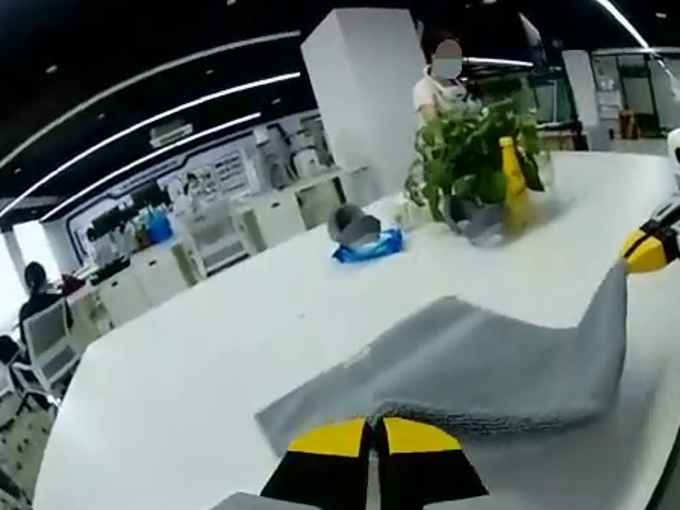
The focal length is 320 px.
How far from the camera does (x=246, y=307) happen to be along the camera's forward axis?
72.8 cm

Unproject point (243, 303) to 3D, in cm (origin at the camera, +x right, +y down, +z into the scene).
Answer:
(-24.0, 11.5, 75.7)

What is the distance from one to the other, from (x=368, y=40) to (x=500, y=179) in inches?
127.99

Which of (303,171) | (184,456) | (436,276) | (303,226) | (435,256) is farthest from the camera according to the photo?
(303,171)

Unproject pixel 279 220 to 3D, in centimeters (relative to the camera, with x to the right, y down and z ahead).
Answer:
(-54.8, -31.3, 284.0)

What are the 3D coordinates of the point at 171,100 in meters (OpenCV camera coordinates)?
(-2.708, -2.409, 4.106)

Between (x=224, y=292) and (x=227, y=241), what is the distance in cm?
196.1

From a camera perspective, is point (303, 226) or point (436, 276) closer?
point (436, 276)

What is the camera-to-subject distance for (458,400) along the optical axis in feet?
0.989

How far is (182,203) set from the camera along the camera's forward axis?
3302 mm

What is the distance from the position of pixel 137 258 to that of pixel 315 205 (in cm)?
192.0

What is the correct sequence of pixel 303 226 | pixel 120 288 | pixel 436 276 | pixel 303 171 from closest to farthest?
pixel 436 276
pixel 120 288
pixel 303 226
pixel 303 171

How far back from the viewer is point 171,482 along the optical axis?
0.290m

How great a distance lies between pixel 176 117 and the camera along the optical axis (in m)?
5.073

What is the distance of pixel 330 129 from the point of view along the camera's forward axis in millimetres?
3919

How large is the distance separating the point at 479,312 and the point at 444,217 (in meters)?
0.369

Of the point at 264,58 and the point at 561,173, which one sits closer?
the point at 561,173

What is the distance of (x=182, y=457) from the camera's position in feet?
1.080

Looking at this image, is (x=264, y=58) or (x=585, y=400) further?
(x=264, y=58)

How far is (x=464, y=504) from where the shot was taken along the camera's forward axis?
48 mm

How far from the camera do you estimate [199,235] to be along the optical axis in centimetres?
272.8

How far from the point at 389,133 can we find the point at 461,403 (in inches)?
131.95

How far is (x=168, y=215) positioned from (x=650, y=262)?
3673 millimetres
